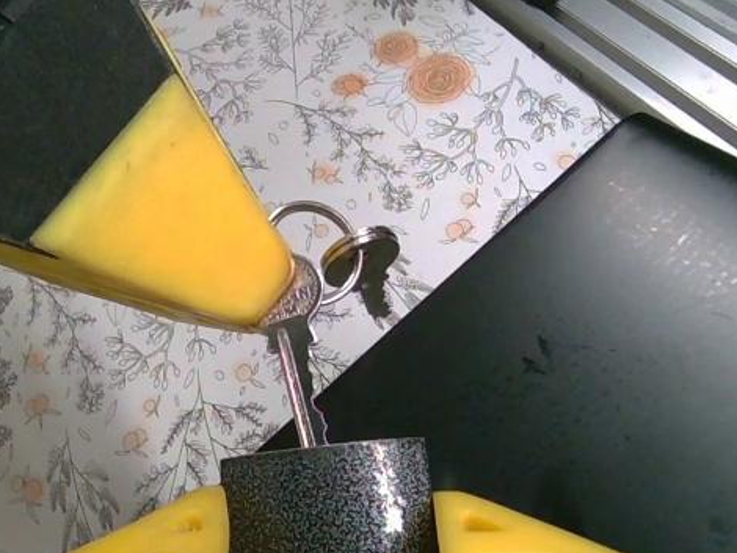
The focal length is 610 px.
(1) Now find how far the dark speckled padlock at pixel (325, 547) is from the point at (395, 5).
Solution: 16 inches
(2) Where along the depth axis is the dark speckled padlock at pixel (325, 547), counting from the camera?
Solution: 3 inches
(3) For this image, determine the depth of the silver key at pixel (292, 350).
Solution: 4 inches
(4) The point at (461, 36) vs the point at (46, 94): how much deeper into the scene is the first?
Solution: 12 inches
